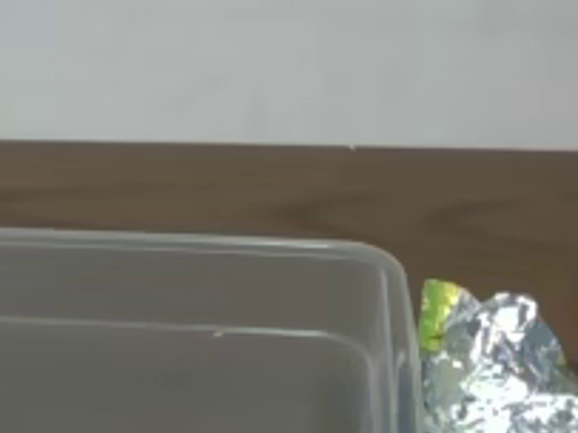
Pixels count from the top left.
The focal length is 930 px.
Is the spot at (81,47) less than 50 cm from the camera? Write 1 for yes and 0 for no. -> 0
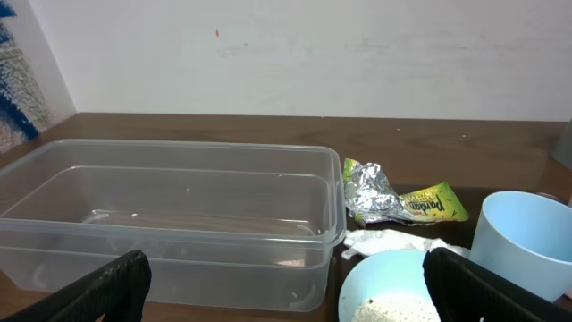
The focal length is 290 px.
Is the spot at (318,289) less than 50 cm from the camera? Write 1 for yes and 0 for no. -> 1
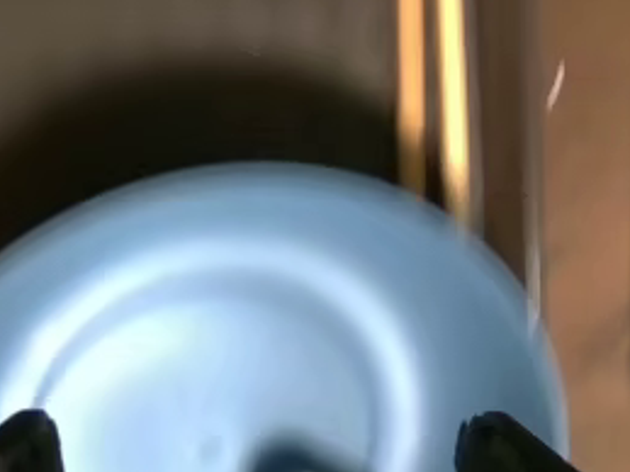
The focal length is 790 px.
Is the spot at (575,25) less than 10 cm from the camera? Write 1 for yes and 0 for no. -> 0
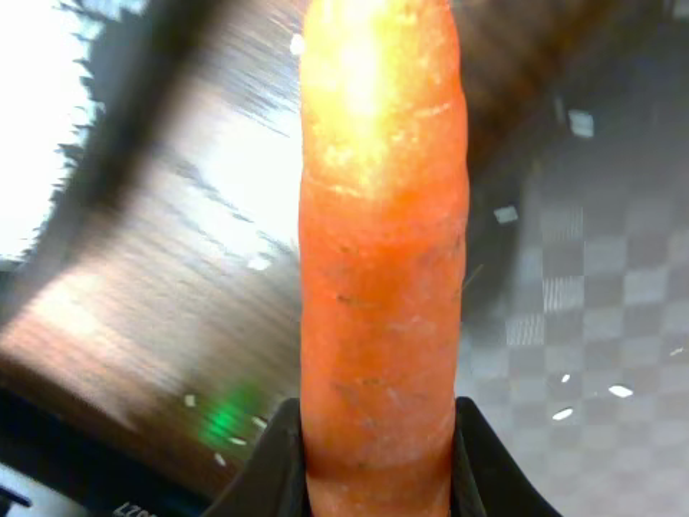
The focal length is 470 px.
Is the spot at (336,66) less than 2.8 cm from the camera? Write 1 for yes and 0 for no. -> 0
